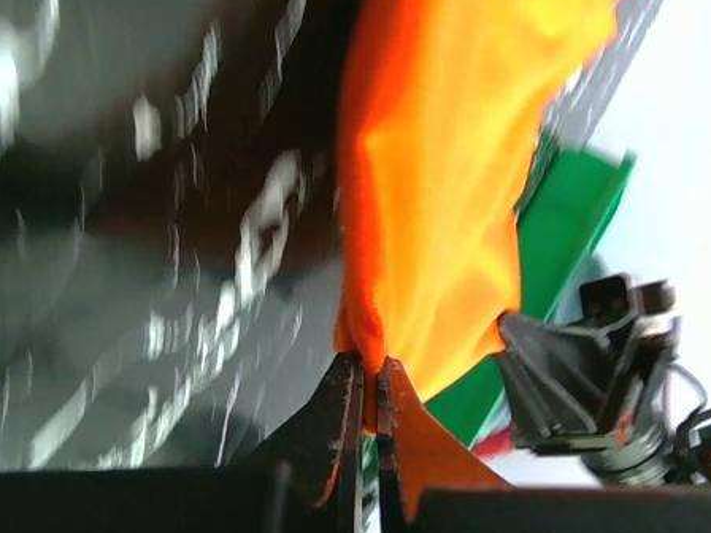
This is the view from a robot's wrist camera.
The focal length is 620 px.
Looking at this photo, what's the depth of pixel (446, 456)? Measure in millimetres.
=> 86 mm
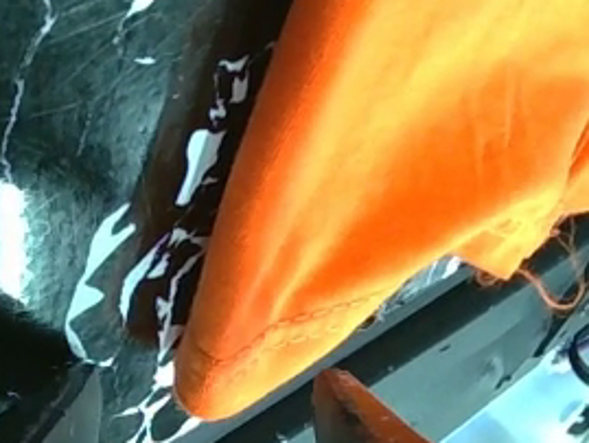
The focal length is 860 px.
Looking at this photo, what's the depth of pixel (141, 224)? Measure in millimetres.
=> 131 mm
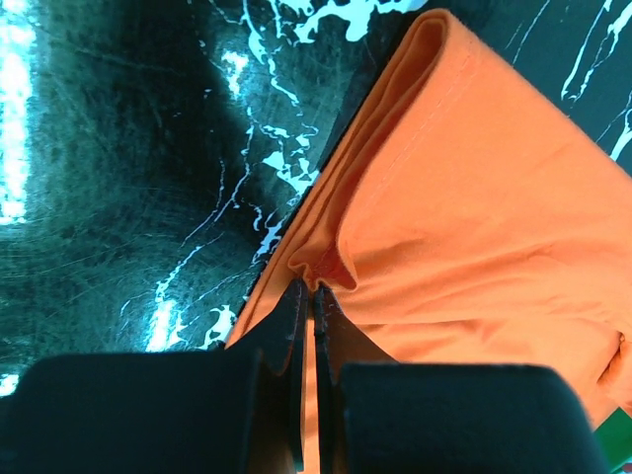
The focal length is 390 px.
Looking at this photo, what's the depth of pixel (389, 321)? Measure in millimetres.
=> 178 mm
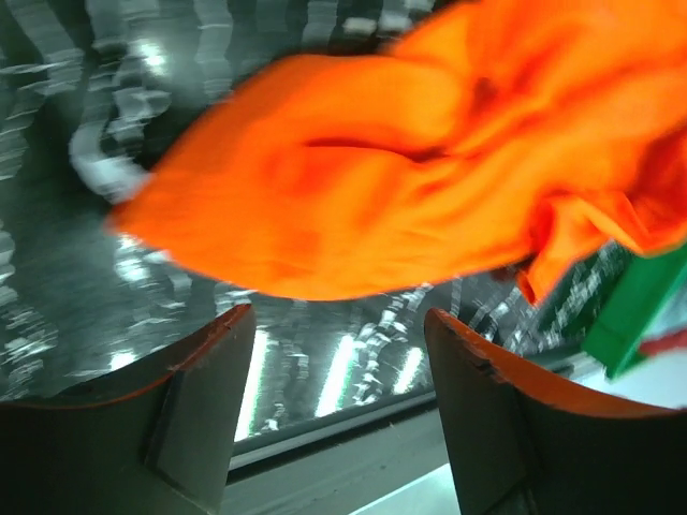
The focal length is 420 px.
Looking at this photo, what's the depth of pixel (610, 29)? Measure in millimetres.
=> 251 mm
